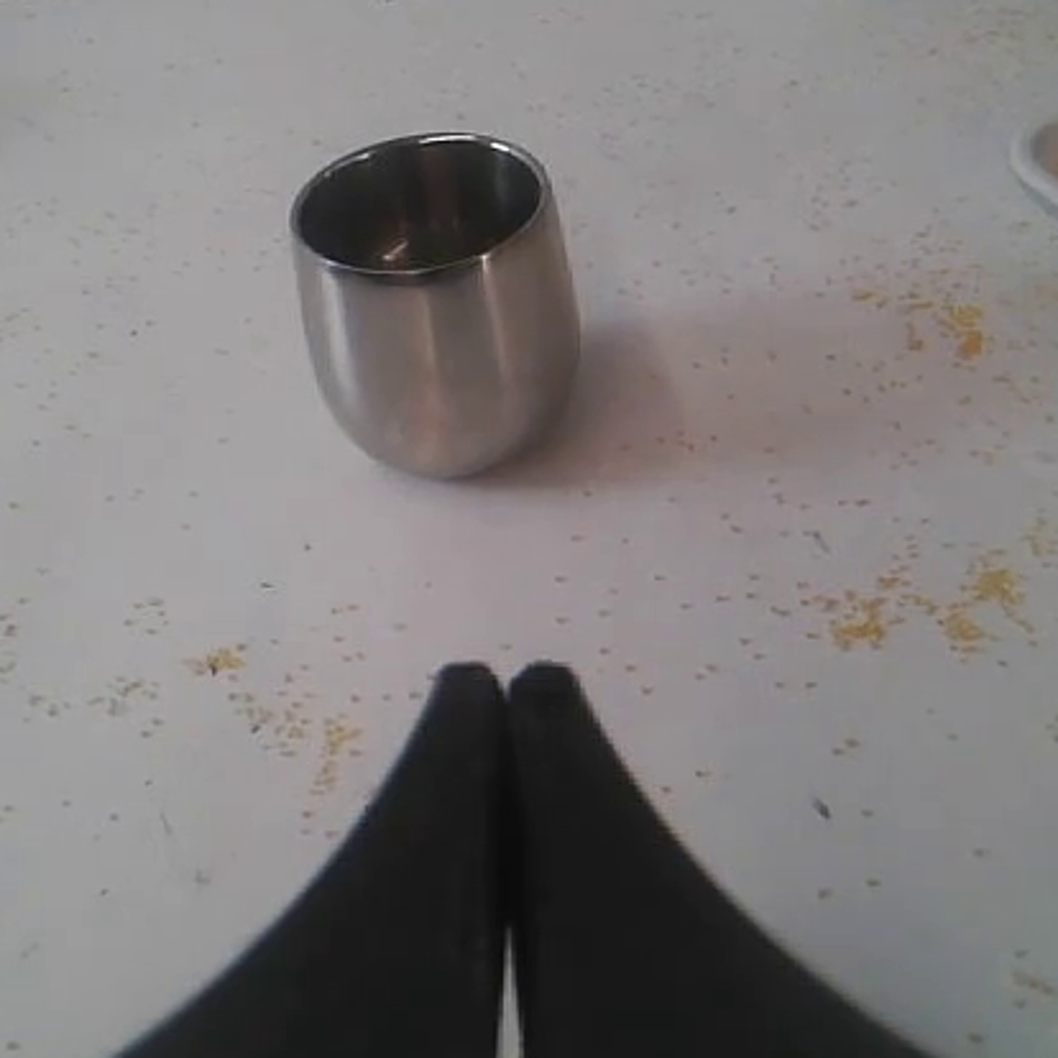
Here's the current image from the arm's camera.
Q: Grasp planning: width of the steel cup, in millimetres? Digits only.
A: 72
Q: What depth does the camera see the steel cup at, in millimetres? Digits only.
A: 305
